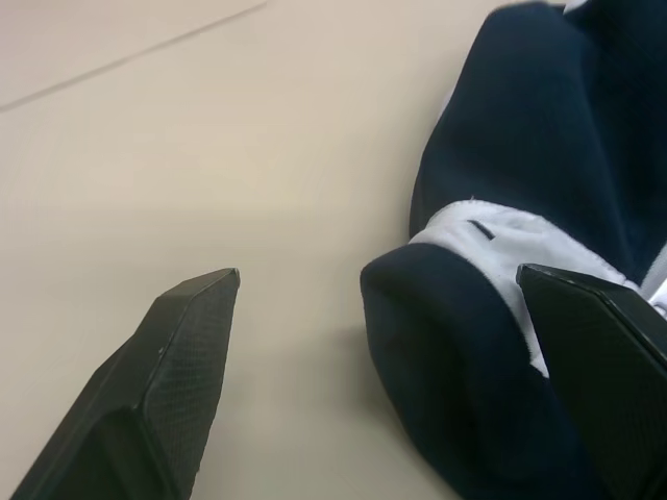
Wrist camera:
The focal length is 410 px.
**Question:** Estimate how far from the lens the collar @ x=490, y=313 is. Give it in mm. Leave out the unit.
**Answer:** 94

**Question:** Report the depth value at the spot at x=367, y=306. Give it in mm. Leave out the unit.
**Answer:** 106

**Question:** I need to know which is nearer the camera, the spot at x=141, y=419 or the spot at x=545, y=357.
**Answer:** spot at x=141, y=419

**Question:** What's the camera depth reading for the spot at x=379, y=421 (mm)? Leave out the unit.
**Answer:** 114

